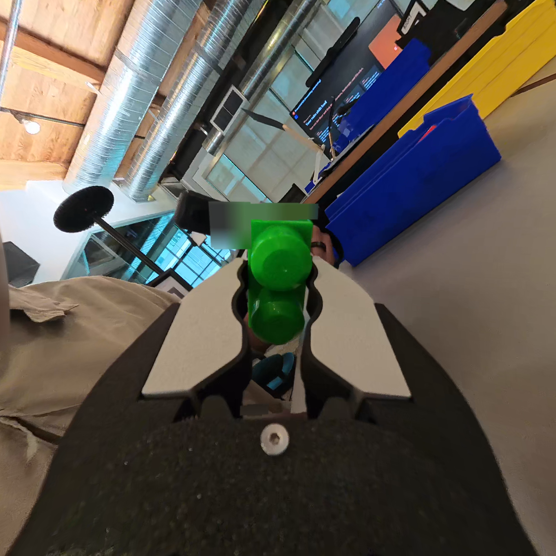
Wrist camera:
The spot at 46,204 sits 2.69 m from the camera.
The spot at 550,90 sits 0.38 m from the camera.
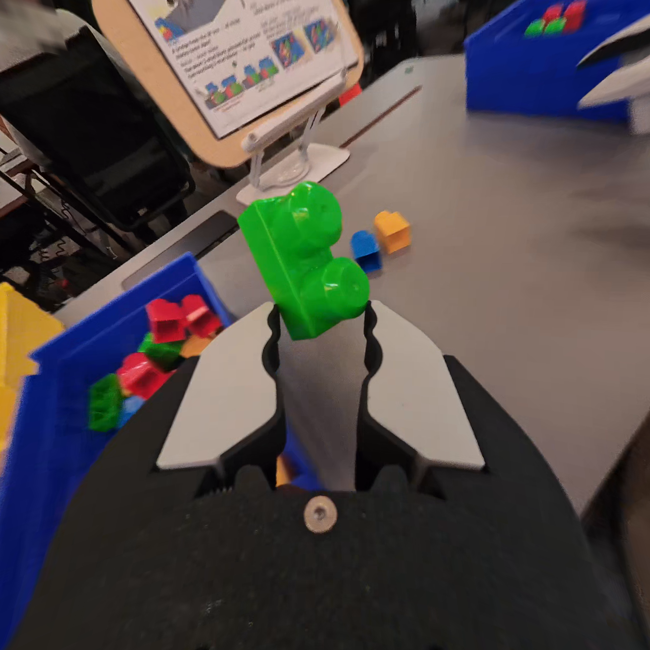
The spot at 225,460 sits 0.06 m from the camera.
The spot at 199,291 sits 0.36 m from the camera.
